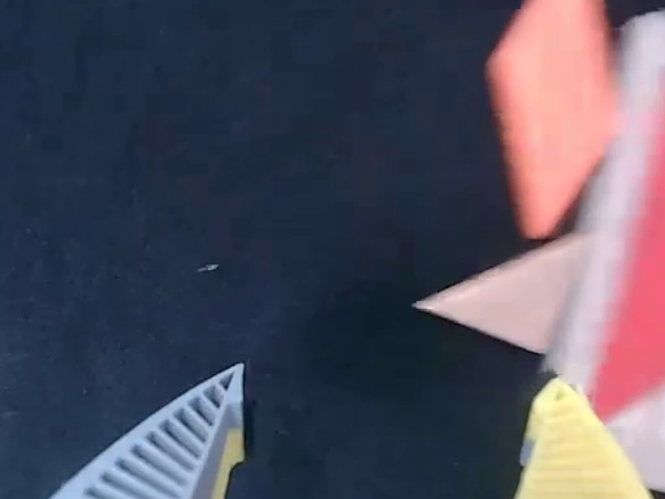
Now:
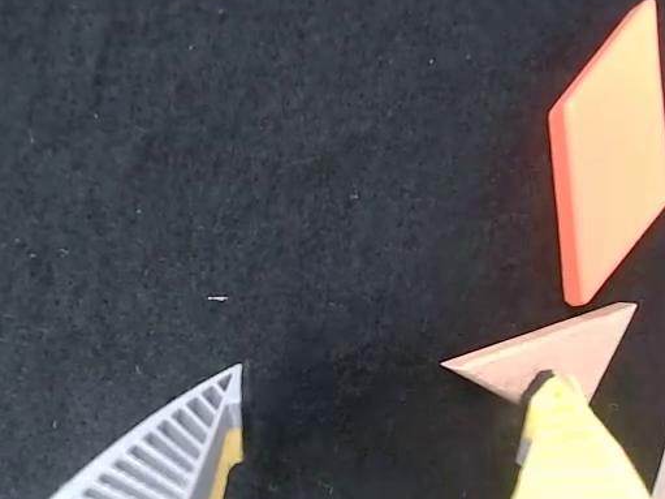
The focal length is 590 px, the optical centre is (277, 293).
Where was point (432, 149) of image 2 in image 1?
[404, 100]
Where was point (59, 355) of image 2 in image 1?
[80, 329]
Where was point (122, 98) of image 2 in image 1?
[106, 87]
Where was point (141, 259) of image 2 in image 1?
[141, 236]
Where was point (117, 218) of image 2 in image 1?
[115, 200]
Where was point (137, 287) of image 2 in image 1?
[141, 262]
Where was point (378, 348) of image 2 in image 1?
[368, 296]
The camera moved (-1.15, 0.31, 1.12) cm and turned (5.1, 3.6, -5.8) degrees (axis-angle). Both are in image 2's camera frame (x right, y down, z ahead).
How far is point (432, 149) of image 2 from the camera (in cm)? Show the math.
In image 1: (404, 100)
Lens distortion: small
With the camera's turn undone = (404, 100) rotated by (-5.1, -3.6, 5.8) degrees = (379, 170)
Disparity in x = 379 - 432 = -53 px
Pixels from centre = 379 - 277 = 102 px
Depth = (focal length × move right - pixels from centre × move ahead) / disparity = (590 × (-1.15) - 102 × 1.12) / (-53) = (-678.5 - 114.24) / (-53) = -792.74 / (-53) = 15.0 cm
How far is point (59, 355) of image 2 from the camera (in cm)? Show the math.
In image 1: (80, 329)
Lens distortion: small
With the camera's turn undone = (80, 329) rotated by (-5.1, -3.6, 5.8) degrees = (31, 361)
Disparity in x = 31 - 59 = -28 px
Pixels from centre = 31 - 277 = -246 px
Depth = (focal length × move right - pixels from centre × move ahead) / disparity = (590 × (-1.15) - (-246) × 1.12) / (-28) = (-678.5 - (-275.52)) / (-28) = -402.98 / (-28) = 14.4 cm
